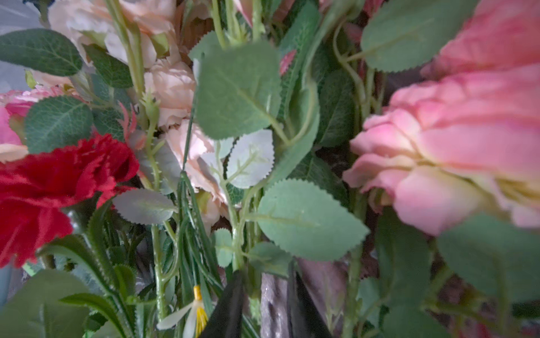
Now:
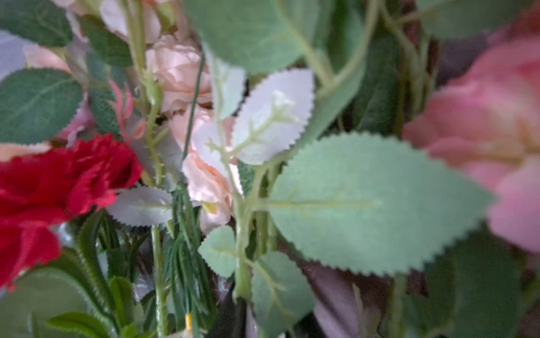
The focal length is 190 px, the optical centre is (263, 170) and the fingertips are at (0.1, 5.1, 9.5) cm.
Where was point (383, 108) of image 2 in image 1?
[341, 125]
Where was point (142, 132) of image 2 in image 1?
[142, 144]
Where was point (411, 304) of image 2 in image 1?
[369, 284]
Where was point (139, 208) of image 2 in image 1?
[140, 207]
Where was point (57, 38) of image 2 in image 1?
[69, 68]
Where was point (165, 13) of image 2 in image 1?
[160, 41]
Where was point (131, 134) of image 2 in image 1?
[134, 146]
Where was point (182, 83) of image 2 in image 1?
[176, 101]
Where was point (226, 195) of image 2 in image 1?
[217, 196]
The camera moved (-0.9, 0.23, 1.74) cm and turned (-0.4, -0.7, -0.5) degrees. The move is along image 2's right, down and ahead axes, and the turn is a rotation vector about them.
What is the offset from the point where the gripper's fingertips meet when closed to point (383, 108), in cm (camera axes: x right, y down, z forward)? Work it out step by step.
In image 1: (341, 125)
Lens distortion: small
Corrected for the turn = (341, 125) rotated by (0.4, 0.7, 0.5) degrees = (344, 124)
Shift in x = 344 - 383 = -39 px
Pixels from centre = 344 - 263 = 81 px
Depth = (focal length * move right - pixels from centre * move ahead) / shift = (190 * (-0.9) - 81 * 1.74) / (-39) = (-171 - 140.94) / (-39) = -311.94 / (-39) = 8.0 cm
Right of the camera ~ 5.1 cm
Down from the camera ~ -2.4 cm
Offset = (right, down, depth) - fingertips = (5.1, -2.4, 8.0) - (0.1, 5.1, 9.5) = (5.0, -7.5, -1.5) cm
Is that point where the fingertips would close? no
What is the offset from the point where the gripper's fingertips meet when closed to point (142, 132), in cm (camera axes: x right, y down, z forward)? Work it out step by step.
In image 1: (142, 144)
Lens distortion: small, but non-square pixels can throw off triangulation
Depth ~ 9.2 cm
Right of the camera = (x - centre x) * depth / focal length = (142 - 263) * 9.2 / 190 = -5.9 cm
Down from the camera = (y - centre y) * depth / focal length = (132 - 170) * 9.2 / 190 = -1.8 cm
Offset = (right, down, depth) - fingertips = (-5.9, -1.8, 9.2) - (0.1, 5.1, 9.5) = (-6.0, -6.9, -0.3) cm
Is that point where the fingertips would close? no
